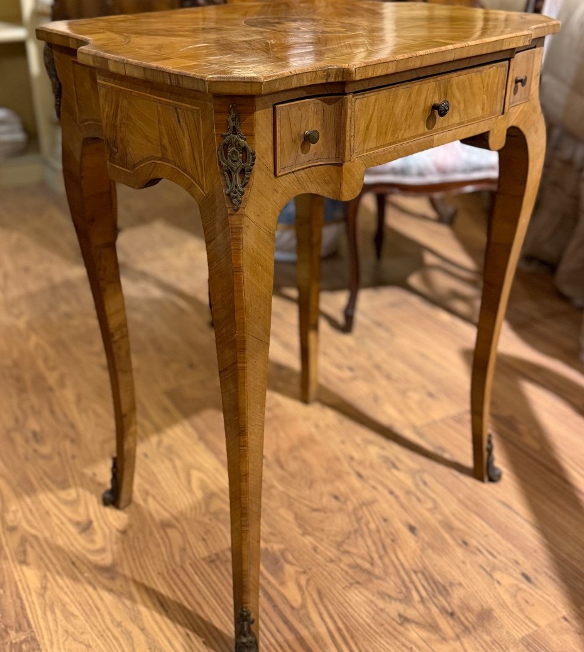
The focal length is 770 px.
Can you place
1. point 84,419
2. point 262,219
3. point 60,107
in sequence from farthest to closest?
point 84,419
point 60,107
point 262,219

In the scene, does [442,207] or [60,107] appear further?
[442,207]

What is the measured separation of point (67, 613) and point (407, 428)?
74 centimetres

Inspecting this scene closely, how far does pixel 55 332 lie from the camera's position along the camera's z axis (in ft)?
6.41

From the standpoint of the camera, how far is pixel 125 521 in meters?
1.33

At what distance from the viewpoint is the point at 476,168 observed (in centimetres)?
176

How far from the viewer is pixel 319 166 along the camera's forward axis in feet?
2.86

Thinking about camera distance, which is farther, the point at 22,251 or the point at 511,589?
the point at 22,251

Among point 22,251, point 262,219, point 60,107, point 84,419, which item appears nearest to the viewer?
point 262,219

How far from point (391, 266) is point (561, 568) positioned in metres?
1.22

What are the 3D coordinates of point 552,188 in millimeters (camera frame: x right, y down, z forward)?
(729, -385, 2163)

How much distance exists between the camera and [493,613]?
114 centimetres

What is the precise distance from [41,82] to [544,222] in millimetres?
1880

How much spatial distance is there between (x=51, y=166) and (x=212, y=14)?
6.31 feet

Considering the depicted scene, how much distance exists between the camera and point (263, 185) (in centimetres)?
82

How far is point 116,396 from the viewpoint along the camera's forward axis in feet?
4.17

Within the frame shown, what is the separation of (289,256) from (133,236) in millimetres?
570

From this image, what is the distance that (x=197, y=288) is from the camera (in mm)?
2184

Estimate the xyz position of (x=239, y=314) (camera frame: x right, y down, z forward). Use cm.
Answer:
(-6, -1, 86)

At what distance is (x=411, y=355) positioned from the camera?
1.84m

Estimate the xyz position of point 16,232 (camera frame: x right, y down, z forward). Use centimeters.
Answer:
(-91, -31, 256)

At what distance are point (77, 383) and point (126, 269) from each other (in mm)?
649

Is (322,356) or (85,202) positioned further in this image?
(322,356)
